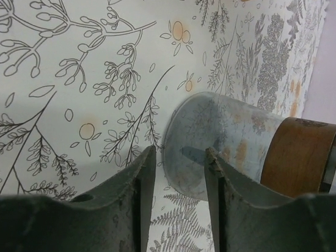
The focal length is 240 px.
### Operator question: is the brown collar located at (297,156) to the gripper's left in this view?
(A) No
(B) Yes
(A)

